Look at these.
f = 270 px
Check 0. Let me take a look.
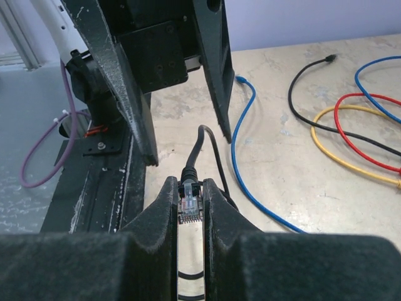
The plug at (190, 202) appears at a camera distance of 0.120 m.
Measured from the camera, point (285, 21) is 0.713 m away.
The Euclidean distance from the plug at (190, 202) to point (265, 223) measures 0.280 m.
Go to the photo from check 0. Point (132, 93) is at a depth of 0.161 m.
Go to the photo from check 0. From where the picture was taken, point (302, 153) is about 0.455 m away.
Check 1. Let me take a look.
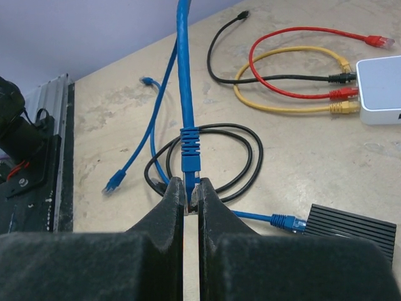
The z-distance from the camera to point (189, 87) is 0.137 m.
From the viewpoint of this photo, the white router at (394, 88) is 0.322 m away.
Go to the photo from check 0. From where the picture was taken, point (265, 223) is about 0.372 m away.
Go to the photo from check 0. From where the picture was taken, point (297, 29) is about 0.730 m away.
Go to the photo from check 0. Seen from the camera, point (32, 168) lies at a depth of 0.466 m.
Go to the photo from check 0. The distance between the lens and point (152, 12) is 0.178 m.
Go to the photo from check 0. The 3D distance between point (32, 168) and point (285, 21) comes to 0.678 m.
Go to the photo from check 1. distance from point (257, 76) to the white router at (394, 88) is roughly 0.173 m
